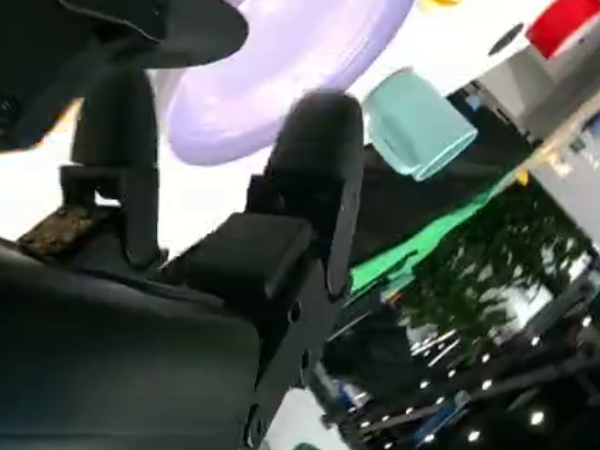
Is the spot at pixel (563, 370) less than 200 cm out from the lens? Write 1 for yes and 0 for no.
0
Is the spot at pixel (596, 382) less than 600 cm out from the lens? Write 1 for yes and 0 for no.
1
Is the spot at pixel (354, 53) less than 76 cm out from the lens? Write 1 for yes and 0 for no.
1
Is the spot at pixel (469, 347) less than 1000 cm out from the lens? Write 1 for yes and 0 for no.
1
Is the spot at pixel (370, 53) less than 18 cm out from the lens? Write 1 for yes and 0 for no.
0
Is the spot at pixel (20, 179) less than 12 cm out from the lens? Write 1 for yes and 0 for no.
0
